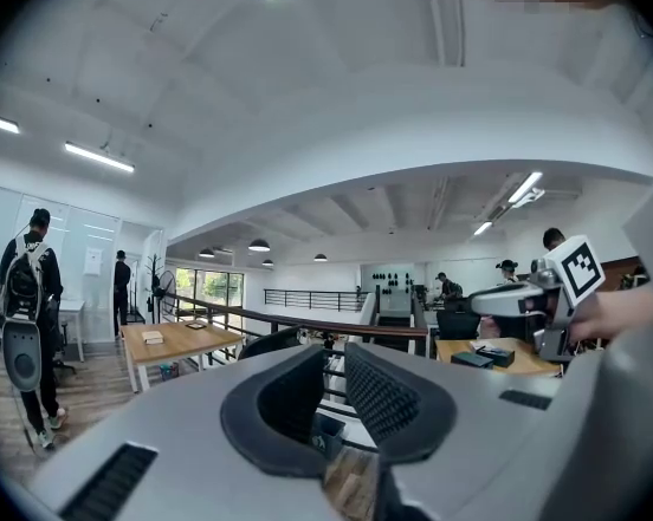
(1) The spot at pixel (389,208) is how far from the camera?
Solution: ~4.99 m
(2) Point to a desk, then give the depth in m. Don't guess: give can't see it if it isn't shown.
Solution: (175,339), 1.23 m
